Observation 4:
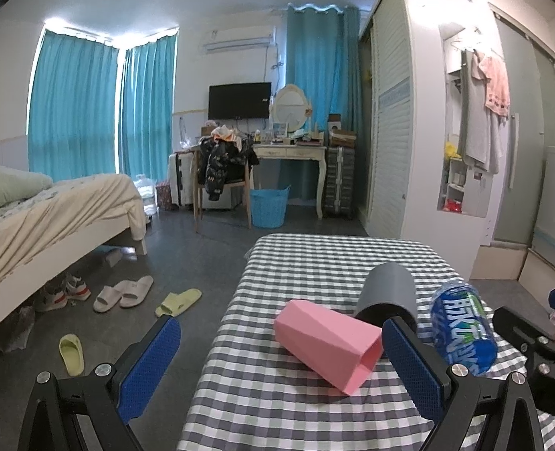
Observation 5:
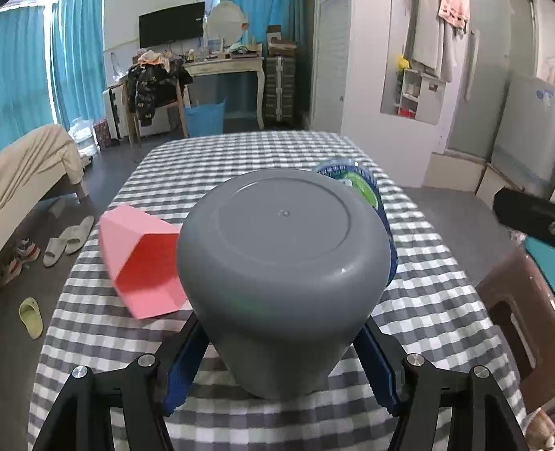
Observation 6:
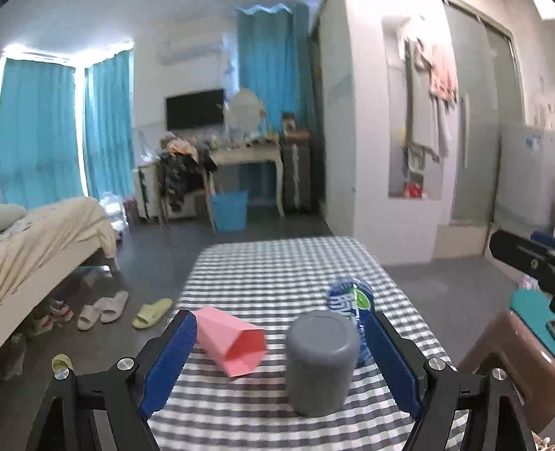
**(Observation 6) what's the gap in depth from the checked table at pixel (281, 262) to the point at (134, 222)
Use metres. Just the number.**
2.08

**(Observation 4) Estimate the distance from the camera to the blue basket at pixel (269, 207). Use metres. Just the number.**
2.04

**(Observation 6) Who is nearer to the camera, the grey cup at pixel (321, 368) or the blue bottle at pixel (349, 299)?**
grey cup

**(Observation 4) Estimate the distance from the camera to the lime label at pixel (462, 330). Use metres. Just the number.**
0.16

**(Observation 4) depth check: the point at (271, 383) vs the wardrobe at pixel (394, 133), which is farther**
wardrobe at pixel (394, 133)

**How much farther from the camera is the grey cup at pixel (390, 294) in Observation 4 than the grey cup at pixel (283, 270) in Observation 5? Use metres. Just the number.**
0.15

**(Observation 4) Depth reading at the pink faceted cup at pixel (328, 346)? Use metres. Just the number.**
0.17

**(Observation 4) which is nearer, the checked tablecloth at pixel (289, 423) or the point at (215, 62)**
checked tablecloth at pixel (289, 423)

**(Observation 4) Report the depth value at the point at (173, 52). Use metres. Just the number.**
2.52

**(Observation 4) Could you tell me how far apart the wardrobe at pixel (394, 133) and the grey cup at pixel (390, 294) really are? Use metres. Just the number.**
1.49

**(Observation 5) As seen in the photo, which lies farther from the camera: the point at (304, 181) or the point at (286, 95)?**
point at (286, 95)

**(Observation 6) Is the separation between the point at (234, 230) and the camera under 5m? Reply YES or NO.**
YES.

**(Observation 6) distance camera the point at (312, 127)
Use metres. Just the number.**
2.55

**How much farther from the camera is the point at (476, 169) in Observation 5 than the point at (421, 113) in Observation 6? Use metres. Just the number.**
0.25

